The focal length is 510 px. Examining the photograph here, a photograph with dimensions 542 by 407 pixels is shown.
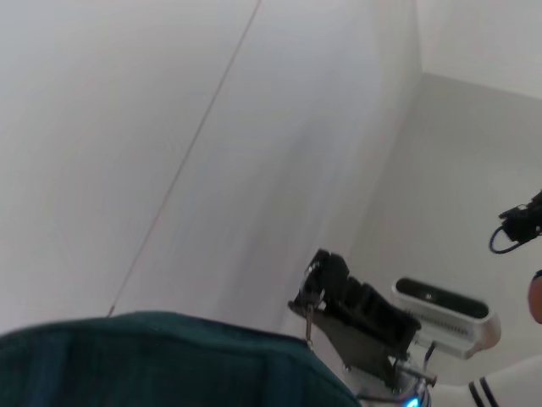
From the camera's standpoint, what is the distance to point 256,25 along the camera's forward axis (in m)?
0.80

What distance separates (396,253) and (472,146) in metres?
0.45

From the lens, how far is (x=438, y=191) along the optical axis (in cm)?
178.0

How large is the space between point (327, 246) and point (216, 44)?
35.28 inches

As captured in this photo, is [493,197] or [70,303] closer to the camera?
[70,303]

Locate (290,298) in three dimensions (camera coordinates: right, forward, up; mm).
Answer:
(64, 1363, -243)

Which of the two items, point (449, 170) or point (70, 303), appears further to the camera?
point (449, 170)

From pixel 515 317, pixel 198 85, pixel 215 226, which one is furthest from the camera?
pixel 515 317

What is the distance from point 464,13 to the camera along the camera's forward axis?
163.4cm

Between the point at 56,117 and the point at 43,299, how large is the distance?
0.21 meters

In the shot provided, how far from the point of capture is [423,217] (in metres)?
1.77

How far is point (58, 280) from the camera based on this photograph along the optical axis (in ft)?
2.00

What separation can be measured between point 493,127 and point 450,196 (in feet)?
0.91

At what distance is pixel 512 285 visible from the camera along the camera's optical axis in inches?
66.23

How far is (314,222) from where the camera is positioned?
1.35 meters

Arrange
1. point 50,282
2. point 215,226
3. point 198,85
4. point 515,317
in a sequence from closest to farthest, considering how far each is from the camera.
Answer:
point 50,282, point 198,85, point 215,226, point 515,317

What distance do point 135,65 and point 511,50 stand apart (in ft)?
4.75

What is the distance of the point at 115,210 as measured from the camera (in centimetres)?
65.6

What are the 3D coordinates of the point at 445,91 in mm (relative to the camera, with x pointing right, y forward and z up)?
(637, 1839, 407)

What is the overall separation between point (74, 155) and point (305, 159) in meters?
0.66

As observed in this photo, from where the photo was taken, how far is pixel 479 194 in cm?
175.2

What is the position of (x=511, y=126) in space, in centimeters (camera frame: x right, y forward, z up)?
(83.2, 176.9, 27.0)

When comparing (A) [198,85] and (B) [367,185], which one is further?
(B) [367,185]
